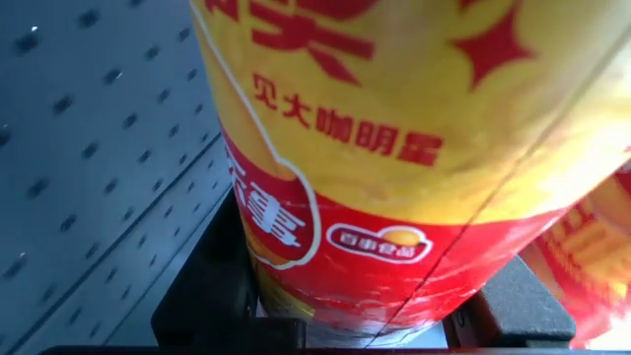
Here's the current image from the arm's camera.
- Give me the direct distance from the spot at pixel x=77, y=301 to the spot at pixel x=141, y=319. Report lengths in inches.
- 2 inches
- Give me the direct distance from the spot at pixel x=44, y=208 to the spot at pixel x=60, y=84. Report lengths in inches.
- 2 inches
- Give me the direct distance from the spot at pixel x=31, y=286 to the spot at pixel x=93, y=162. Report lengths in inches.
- 2 inches
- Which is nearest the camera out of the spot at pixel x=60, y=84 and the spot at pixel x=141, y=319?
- The spot at pixel x=60, y=84
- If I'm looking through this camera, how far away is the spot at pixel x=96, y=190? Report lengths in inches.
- 6 inches
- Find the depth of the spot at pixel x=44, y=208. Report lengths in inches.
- 5 inches
